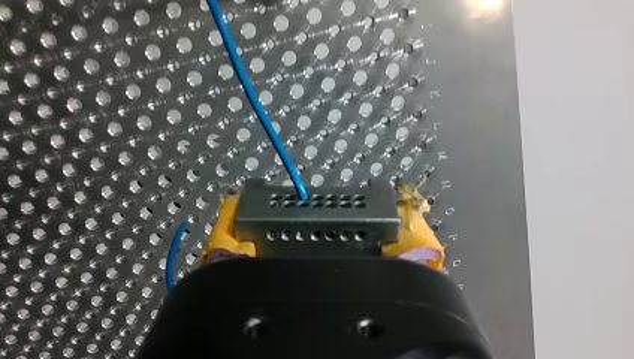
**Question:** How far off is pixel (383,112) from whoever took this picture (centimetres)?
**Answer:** About 30.8 centimetres

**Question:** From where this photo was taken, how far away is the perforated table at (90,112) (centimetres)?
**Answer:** About 31.2 centimetres

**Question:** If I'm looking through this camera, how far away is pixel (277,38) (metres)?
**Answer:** About 0.294 metres

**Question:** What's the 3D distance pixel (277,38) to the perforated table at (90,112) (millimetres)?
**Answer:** About 139 millimetres

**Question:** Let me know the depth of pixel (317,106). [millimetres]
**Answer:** About 308 millimetres

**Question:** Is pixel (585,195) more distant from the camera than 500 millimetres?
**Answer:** No

